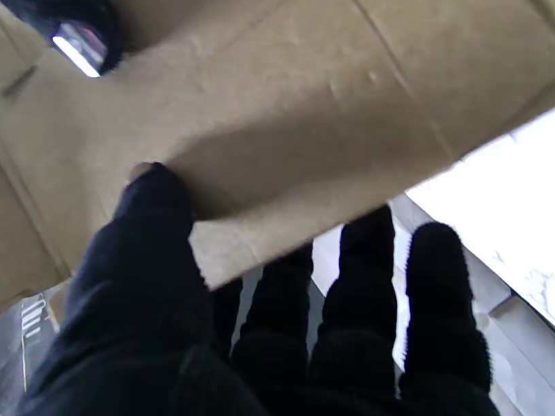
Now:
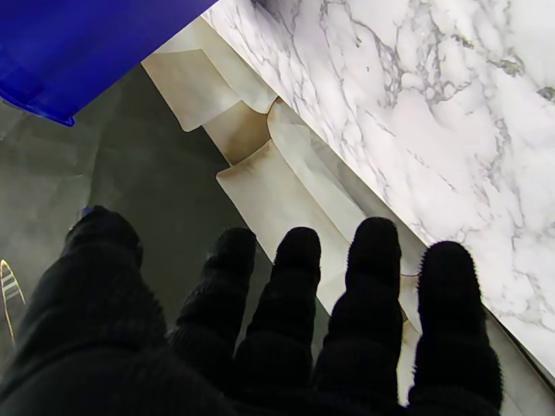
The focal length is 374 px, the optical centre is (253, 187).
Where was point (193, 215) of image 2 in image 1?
hidden
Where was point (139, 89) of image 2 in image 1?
hidden
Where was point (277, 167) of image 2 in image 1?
hidden
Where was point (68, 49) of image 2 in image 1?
hidden
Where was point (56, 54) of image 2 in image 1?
hidden
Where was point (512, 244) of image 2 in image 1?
out of view
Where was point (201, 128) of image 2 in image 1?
hidden
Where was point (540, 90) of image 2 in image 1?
out of view
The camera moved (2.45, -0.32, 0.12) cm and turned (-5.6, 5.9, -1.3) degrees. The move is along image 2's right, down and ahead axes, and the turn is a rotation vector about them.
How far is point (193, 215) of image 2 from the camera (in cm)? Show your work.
Same point in image 1: hidden, so can't triangulate
Depth by eye: about 75.1 cm
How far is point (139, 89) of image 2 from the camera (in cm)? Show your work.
Same point in image 1: hidden, so can't triangulate
Depth by eye: about 86.0 cm
